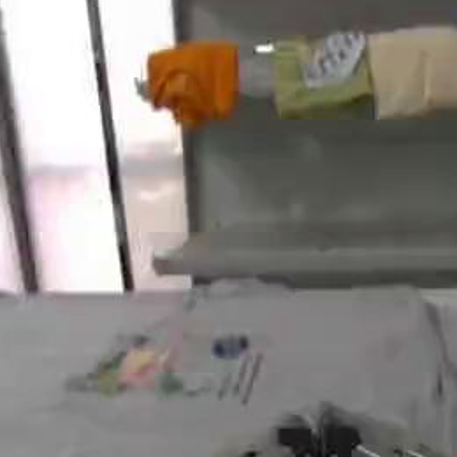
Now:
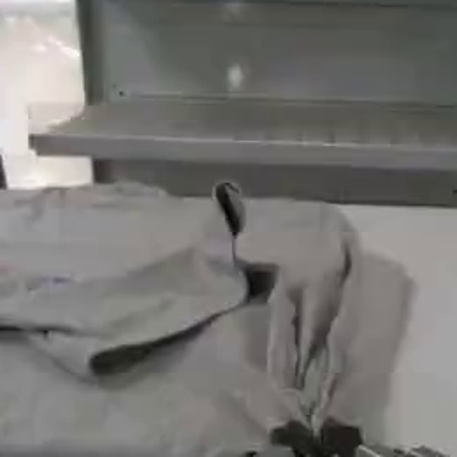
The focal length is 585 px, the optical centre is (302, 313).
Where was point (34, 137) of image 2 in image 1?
[157, 260]
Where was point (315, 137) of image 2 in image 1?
[388, 246]
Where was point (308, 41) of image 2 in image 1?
[374, 169]
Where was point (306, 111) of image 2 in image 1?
[377, 226]
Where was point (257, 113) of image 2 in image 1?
[335, 230]
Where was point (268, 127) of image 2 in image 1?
[346, 241]
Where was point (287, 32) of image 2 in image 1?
[356, 164]
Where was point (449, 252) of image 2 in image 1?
out of view
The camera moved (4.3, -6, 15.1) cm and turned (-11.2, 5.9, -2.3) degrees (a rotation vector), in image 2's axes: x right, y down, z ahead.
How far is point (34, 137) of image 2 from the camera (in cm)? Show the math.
In image 1: (157, 260)
Lens distortion: small
Without the rotation = (157, 260) rotated by (11.2, -5.9, 2.3) degrees = (89, 130)
Disparity in x = 89 - 34 = 55 px
Pixels from centre = 89 - 302 = -213 px
Depth = (focal length * move right - pixels from centre * move ahead) / disparity = (585 * 4.3 - (-213) * 15.1) / 55 = (2515.5 - (-3216.3)) / 55 = 5731.8 / 55 = 104.2 cm
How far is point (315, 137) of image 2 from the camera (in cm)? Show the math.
In image 1: (388, 246)
Lens distortion: small
Without the rotation = (388, 246) rotated by (11.2, -5.9, 2.3) degrees = (334, 130)
Disparity in x = 334 - 315 = 19 px
Pixels from centre = 334 - 302 = 32 px
Depth = (focal length * move right - pixels from centre * move ahead) / disparity = (585 * 4.3 - 32 * 15.1) / 19 = (2515.5 - 483.2) / 19 = 2032.3 / 19 = 107.0 cm
